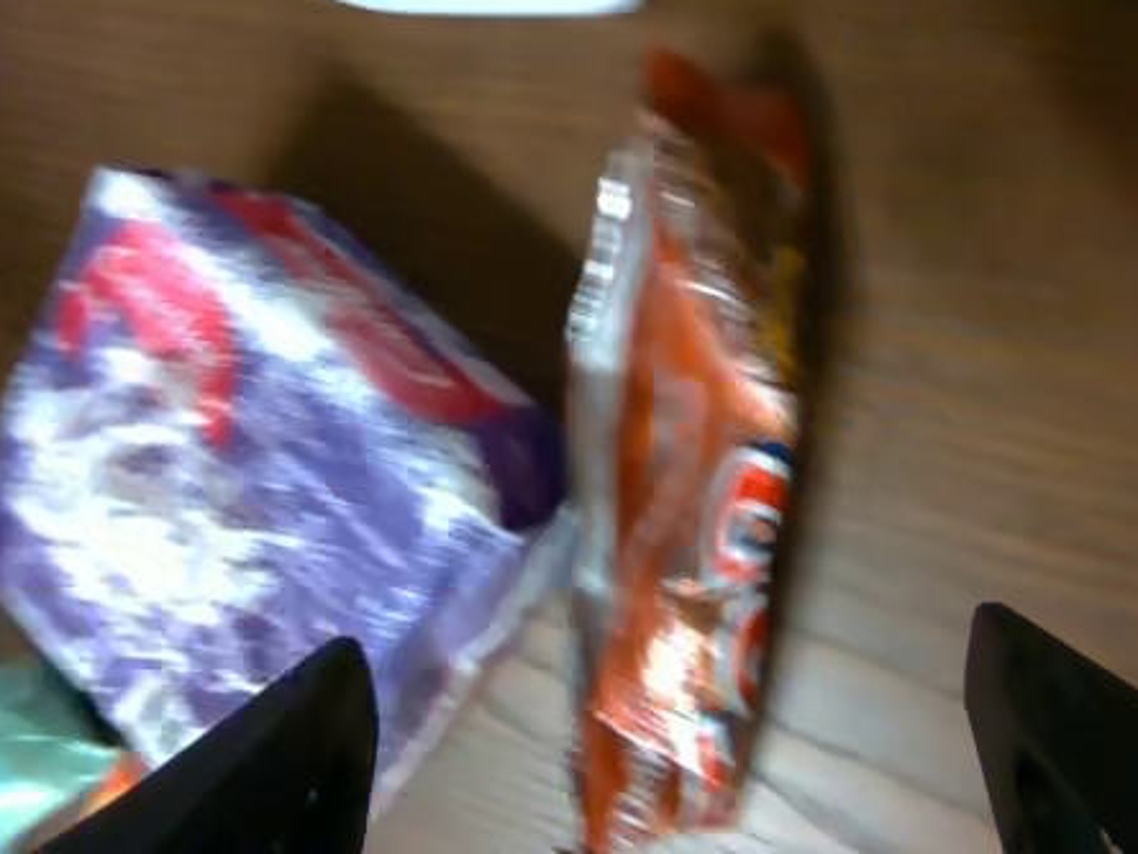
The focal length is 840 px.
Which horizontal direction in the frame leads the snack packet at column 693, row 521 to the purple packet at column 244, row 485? left
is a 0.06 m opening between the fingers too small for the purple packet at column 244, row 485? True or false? true
